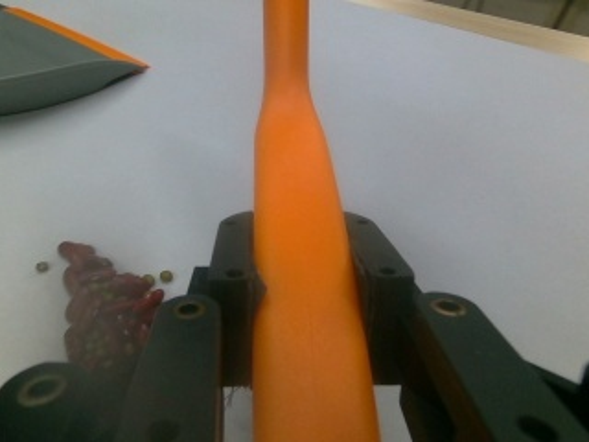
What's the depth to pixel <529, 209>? 202 millimeters
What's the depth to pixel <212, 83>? 268 millimeters
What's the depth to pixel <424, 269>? 175 millimeters
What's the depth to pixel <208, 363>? 56 millimeters
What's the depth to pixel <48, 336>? 144 millimeters
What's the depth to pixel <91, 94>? 254 millimeters
